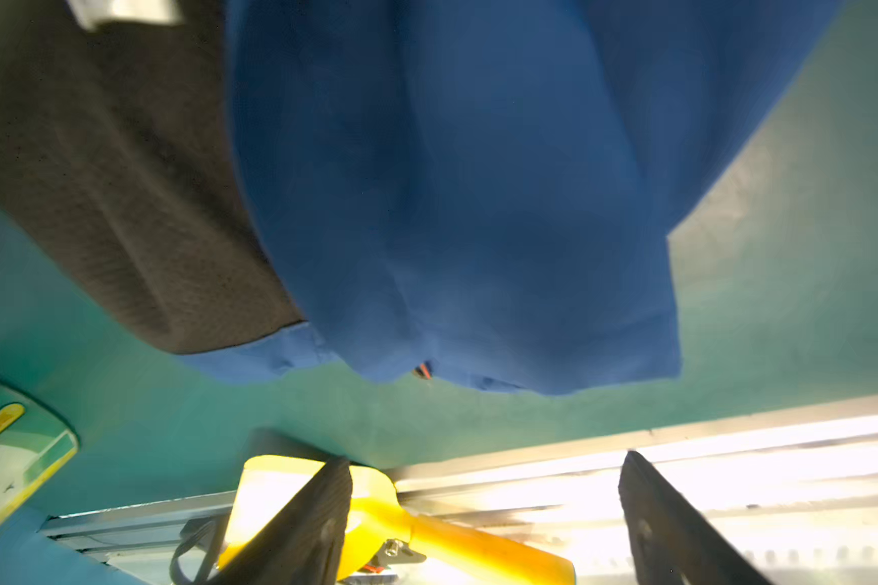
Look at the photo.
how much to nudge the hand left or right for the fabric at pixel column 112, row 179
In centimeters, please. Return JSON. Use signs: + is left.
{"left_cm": 9.9}
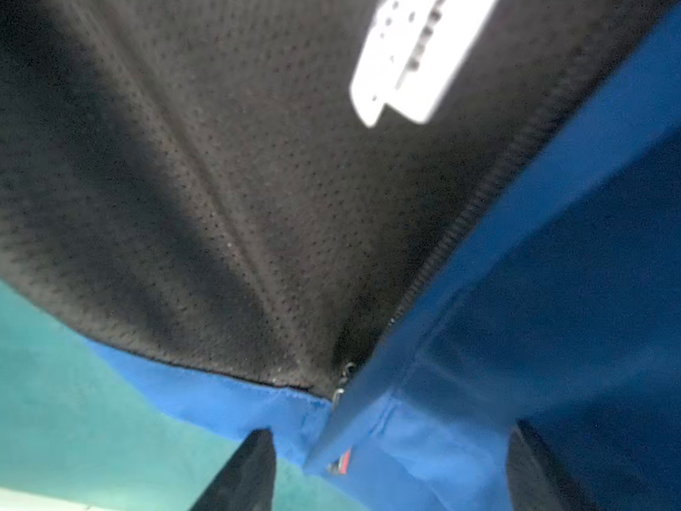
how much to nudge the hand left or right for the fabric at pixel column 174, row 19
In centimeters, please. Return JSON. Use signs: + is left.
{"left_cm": 3.0}
